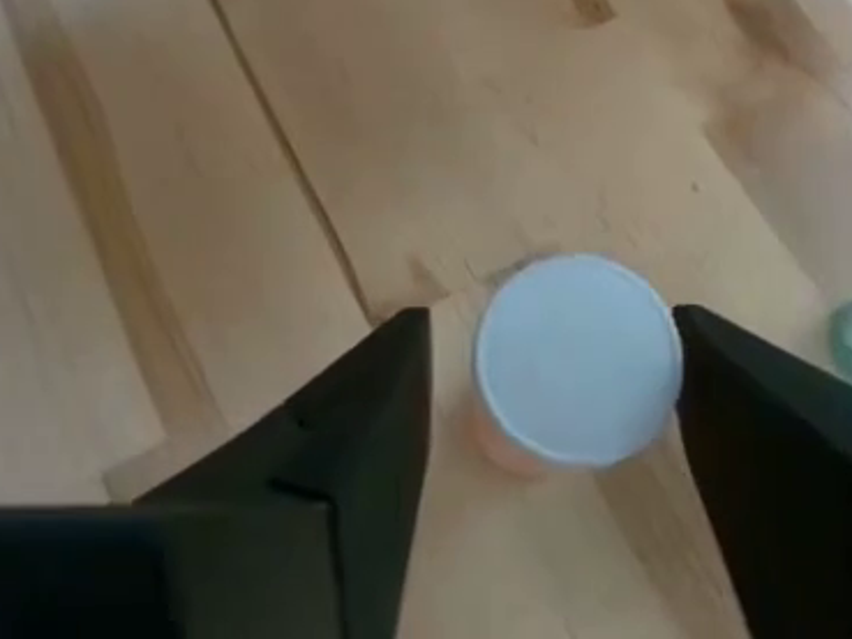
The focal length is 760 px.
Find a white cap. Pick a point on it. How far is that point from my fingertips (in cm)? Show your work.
Where the fingertips would meet: pixel (569, 346), depth ≈ 10.9 cm
White cap: pixel (576, 337), depth ≈ 9.4 cm
Forward = object depth - fingertip depth = 9.4 - 10.9 = -1.5 cm
Right of the fingertips ≈ -0.1 cm
Down from the fingertips ≈ -0.4 cm
Straight-line distance = √(forward² + right² + down²) = √((-1.5)² + (-0.1)² + (-0.4)²) = 1.6 cm
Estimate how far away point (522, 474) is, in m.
0.15
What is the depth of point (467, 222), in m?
0.16
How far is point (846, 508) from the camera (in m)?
0.07
